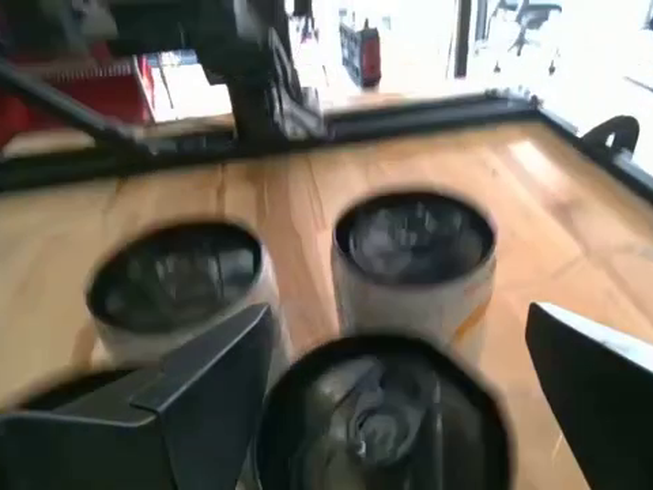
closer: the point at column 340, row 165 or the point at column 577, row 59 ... the point at column 340, row 165
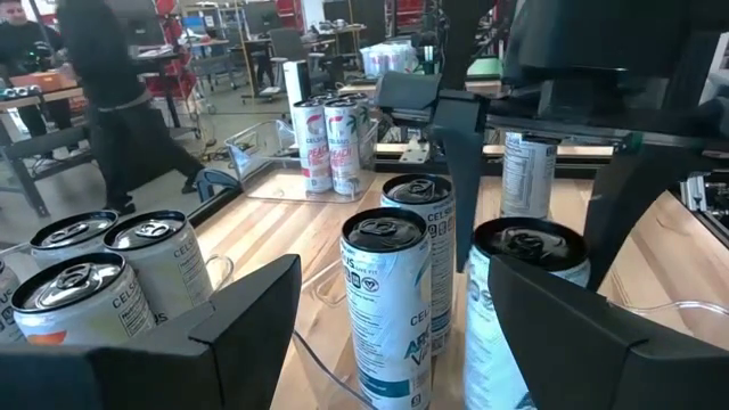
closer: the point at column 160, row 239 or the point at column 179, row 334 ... the point at column 179, row 334
